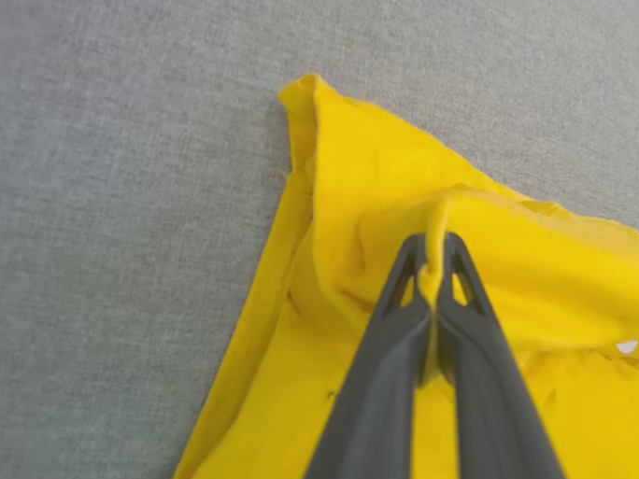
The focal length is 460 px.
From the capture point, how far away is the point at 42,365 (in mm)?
149

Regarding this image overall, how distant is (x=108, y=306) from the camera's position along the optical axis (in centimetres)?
15.4

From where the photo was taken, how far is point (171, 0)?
0.554 feet

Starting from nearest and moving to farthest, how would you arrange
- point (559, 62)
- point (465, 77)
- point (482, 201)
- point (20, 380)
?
point (482, 201) → point (20, 380) → point (465, 77) → point (559, 62)

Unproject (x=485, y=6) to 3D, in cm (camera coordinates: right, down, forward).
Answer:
(8.2, -11.9, 21.2)

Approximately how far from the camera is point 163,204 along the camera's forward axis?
160 mm

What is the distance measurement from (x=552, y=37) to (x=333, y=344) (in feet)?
0.656

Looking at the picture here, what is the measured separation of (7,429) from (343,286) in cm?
10.2

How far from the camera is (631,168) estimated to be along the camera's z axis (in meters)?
0.227

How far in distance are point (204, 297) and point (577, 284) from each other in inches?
4.83

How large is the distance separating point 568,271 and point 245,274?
4.24 inches

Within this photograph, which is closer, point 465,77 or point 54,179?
point 54,179

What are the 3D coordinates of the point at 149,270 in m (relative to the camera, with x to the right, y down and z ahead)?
(-0.052, 0.009, 0.158)

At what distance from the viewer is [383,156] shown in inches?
6.23

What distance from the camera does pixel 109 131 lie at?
0.158 m

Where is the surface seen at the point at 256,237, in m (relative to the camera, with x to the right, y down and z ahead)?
(-0.021, -0.001, 0.167)

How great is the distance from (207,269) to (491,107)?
143 mm

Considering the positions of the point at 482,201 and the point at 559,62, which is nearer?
the point at 482,201

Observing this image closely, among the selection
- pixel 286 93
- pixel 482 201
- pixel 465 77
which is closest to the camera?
pixel 482 201

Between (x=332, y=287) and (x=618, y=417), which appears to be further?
(x=618, y=417)

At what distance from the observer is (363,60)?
18.6cm

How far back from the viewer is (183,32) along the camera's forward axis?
168 mm

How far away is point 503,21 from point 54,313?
0.737ft
